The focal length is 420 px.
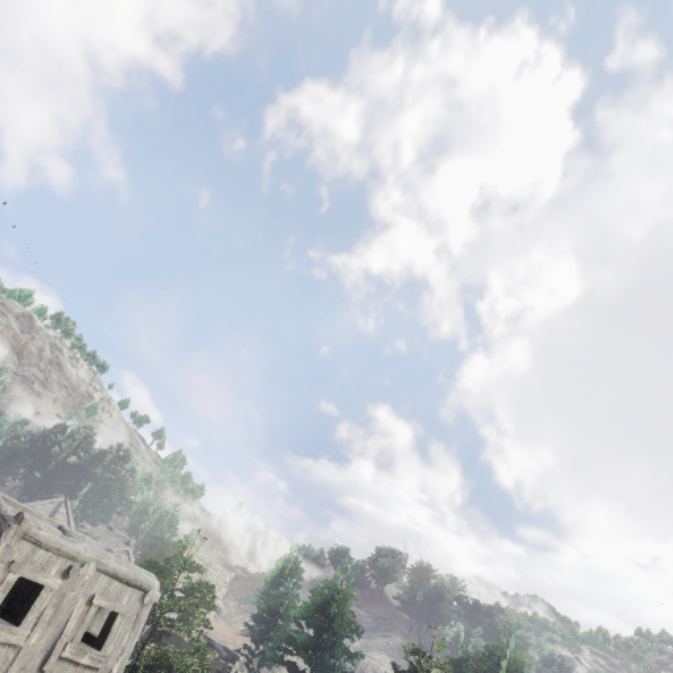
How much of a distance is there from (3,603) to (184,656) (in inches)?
267

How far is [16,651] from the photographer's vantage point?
8364 mm

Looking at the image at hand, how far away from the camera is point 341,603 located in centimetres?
2592

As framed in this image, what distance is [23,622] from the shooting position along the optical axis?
8.53 metres

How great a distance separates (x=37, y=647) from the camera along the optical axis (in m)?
8.69

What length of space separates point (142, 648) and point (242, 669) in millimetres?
29388

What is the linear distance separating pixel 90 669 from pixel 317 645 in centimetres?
1905

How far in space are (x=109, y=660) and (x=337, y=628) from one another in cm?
1824

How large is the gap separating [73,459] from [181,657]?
52.5m

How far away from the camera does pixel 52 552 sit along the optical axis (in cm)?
926

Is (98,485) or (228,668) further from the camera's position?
(98,485)

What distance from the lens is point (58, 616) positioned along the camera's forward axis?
9.16 m

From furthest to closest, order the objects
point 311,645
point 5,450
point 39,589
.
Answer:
point 5,450 → point 311,645 → point 39,589

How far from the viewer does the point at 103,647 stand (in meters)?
9.91

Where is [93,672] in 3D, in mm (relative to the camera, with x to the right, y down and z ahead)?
(-6246, 8615, 9652)

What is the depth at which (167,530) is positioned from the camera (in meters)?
71.4

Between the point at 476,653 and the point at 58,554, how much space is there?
2806 cm

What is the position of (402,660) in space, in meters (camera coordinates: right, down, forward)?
(10.55, 53.71, 66.56)

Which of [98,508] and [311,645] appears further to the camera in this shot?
[98,508]

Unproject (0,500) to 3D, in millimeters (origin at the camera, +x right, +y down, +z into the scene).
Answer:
(-8471, 4153, 9651)

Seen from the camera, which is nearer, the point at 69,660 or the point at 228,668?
the point at 69,660

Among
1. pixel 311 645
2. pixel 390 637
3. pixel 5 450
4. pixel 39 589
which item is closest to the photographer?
pixel 39 589

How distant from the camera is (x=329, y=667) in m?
22.7
